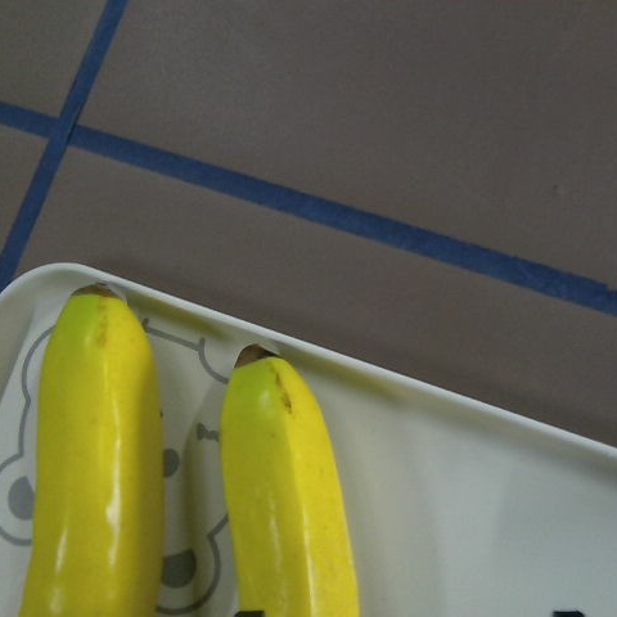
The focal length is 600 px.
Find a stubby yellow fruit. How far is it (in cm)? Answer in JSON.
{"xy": [97, 559], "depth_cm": 18.8}
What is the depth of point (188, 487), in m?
0.225
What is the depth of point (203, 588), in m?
0.218
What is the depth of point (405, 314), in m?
0.222
